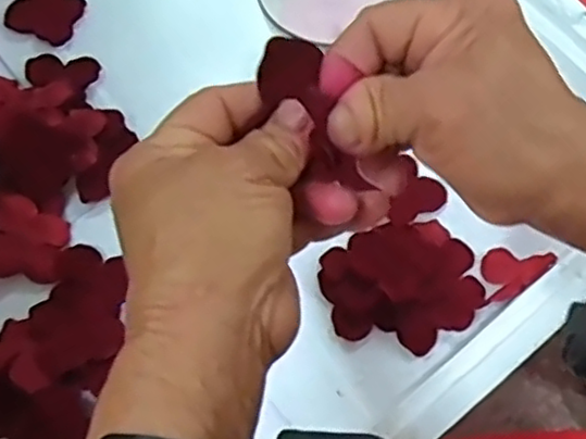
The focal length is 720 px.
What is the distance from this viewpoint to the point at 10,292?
0.454 metres

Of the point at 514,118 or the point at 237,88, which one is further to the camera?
the point at 237,88

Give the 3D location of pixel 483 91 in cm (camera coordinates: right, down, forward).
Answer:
(6.3, -4.2, 23.7)

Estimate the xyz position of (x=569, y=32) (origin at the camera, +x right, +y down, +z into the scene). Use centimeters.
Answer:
(18.6, -12.7, 48.2)

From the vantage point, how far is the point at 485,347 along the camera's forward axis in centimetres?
41.2

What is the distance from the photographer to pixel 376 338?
447 mm

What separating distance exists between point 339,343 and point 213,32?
0.250 metres

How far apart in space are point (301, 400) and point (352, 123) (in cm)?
22.5

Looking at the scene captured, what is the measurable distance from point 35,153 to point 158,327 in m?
0.306

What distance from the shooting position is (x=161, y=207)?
240 mm

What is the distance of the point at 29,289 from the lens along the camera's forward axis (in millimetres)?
452

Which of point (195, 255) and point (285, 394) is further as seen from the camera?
point (285, 394)

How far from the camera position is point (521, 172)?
240mm

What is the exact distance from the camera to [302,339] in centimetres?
44.0

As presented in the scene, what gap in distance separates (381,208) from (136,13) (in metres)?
0.328

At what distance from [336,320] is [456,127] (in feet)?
0.758

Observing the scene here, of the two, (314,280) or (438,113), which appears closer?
(438,113)

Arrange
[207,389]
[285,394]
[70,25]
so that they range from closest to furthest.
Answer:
[207,389] → [285,394] → [70,25]

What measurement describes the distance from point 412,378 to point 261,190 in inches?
9.36

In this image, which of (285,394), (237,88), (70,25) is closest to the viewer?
(237,88)

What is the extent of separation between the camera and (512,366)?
0.394m

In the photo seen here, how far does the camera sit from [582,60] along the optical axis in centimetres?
47.9

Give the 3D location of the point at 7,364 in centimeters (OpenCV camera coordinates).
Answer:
(-16.2, 8.2, 41.3)
